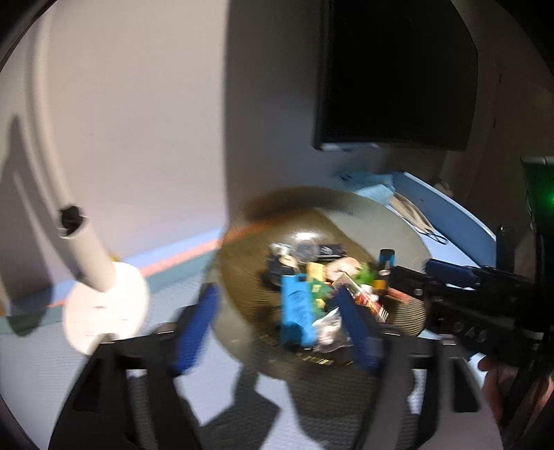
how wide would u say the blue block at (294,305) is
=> 26 mm
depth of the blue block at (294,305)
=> 164 mm
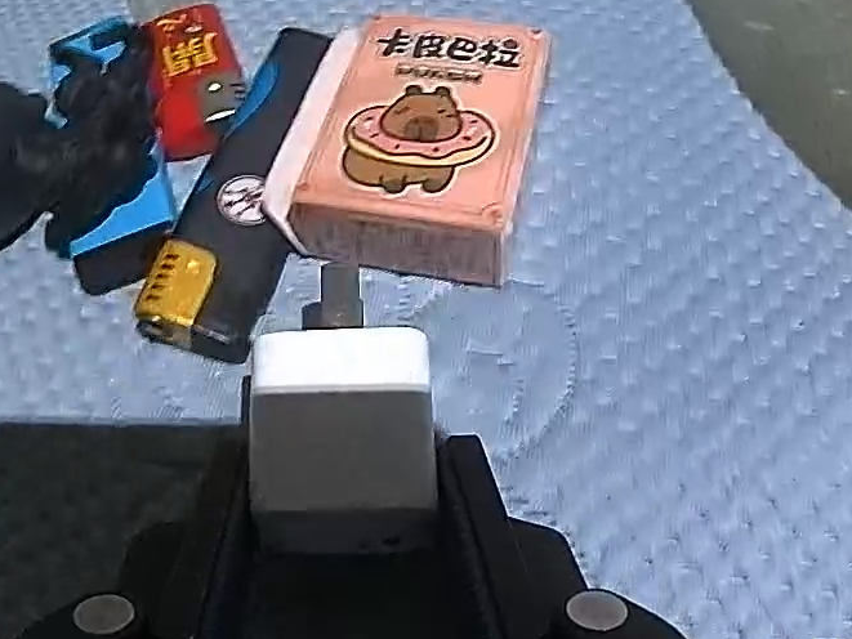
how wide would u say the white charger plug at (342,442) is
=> 26 mm
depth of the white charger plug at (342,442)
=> 108 mm
